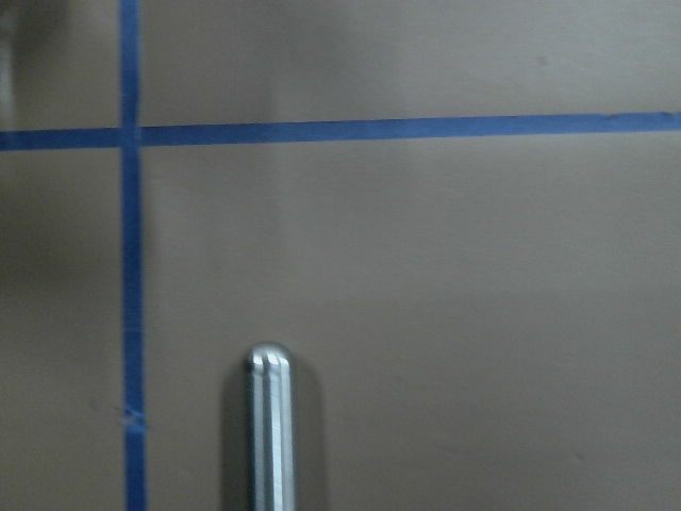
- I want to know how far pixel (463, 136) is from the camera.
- 23.3 cm
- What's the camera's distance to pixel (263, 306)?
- 22.9 cm
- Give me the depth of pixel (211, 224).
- 23.2 cm
